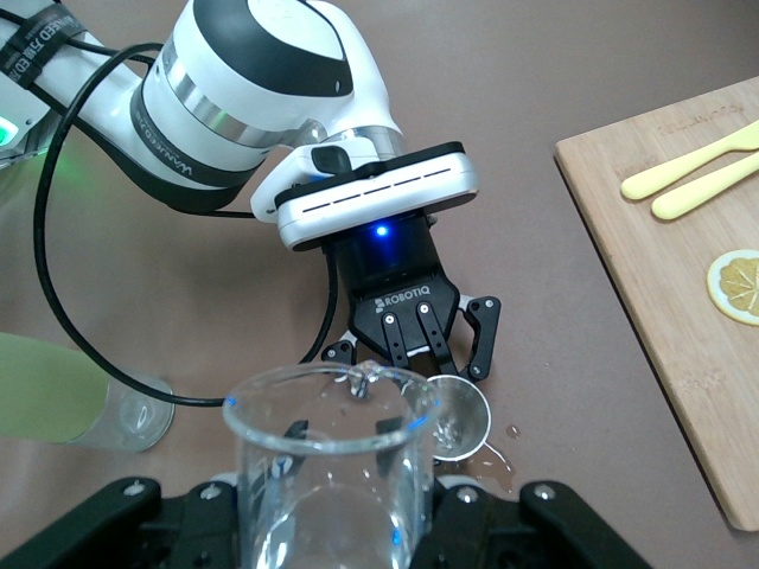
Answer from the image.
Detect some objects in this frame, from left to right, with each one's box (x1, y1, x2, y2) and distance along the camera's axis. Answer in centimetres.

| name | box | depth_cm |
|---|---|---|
| glass of green liquid | [0, 332, 174, 452] | 32.5 |
| wooden cutting board | [556, 78, 759, 531] | 32.4 |
| yellow knife | [621, 121, 759, 199] | 38.1 |

